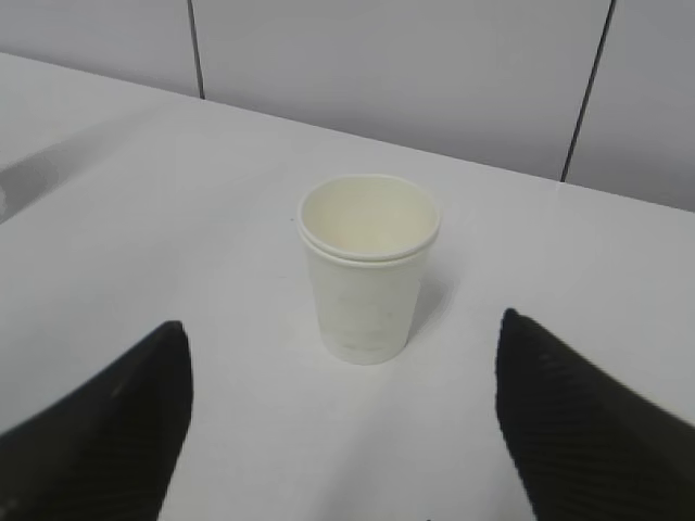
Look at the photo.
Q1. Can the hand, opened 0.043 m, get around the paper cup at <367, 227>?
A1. Nope.

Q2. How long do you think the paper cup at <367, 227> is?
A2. ~0.104 m.

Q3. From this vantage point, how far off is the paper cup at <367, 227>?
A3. ~0.299 m.

